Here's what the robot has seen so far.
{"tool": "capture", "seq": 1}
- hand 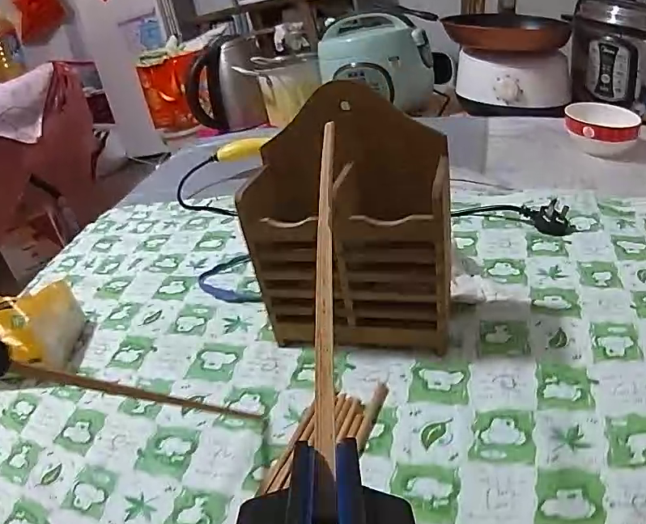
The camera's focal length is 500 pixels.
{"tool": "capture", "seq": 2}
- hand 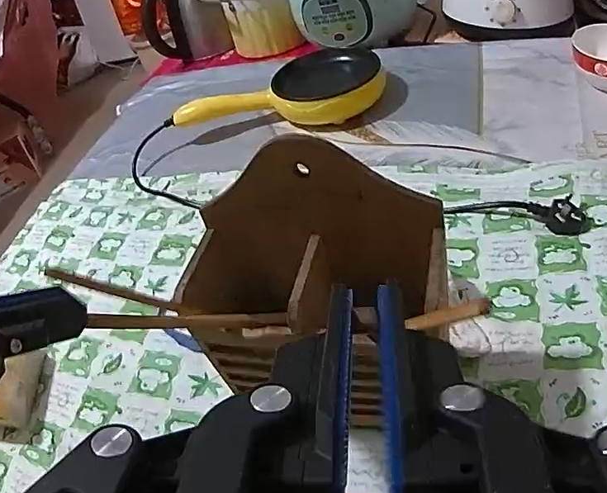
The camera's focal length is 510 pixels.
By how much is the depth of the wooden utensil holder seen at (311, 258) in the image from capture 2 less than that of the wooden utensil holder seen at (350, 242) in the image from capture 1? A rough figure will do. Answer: 0.06 meters
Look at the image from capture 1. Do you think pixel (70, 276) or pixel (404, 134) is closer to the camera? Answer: pixel (404, 134)
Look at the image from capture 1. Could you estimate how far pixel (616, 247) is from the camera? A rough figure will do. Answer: 0.44 meters
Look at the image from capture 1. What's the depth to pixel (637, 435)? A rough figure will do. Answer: 0.27 meters
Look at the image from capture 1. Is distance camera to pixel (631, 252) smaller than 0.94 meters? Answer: yes
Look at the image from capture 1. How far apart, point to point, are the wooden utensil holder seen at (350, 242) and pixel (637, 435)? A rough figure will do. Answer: 0.24 meters
